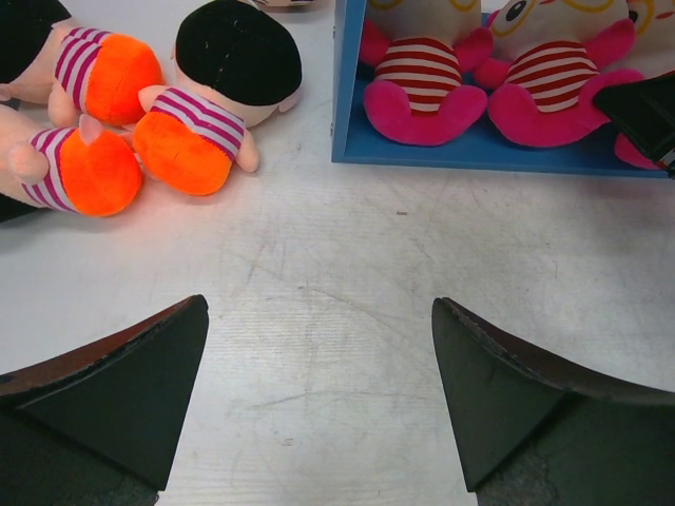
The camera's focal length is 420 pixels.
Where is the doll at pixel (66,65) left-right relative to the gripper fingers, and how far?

left: 23.7 cm

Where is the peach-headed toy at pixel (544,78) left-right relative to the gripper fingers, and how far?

right: 19.0 cm

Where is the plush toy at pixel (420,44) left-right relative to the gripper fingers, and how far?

right: 7.6 cm

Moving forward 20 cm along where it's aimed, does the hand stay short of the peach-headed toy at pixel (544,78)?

yes

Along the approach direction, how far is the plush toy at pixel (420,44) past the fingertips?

30.0 cm

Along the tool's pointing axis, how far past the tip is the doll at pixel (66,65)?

27.7 cm

